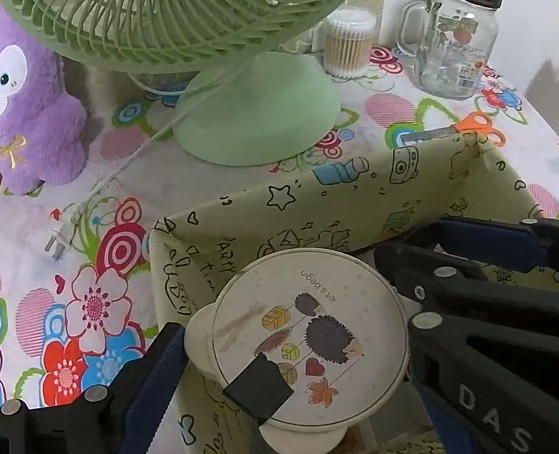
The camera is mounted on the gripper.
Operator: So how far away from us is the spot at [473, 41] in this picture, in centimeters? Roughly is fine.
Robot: Somewhere near 25 cm.
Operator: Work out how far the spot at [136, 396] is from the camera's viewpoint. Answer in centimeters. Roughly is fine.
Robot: Maybe 7 cm.
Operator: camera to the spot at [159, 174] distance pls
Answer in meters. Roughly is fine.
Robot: It's 0.29 m away.
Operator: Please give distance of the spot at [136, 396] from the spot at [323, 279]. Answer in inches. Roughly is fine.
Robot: Approximately 3 in.
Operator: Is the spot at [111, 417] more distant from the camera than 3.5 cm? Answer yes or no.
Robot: yes
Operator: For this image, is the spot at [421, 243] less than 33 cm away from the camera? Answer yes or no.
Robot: yes
